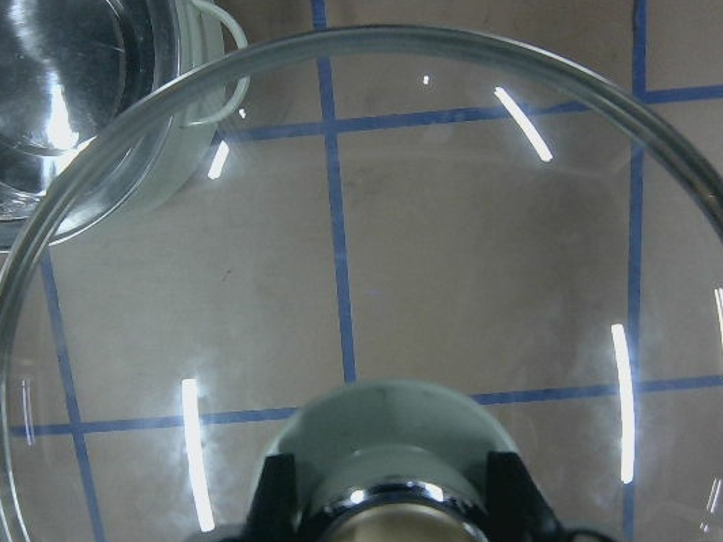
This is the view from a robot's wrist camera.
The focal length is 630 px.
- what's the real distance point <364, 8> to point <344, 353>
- distance from point <364, 8> to point <344, 353> is roughly 0.274 metres
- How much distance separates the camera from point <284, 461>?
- From the lens, point <284, 461> is about 0.151 metres away.
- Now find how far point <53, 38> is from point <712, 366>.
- The estimated distance from point <53, 38> to point <712, 366> is 0.574 metres.
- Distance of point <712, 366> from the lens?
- In camera coordinates, point <712, 366> has a depth of 0.534 metres.
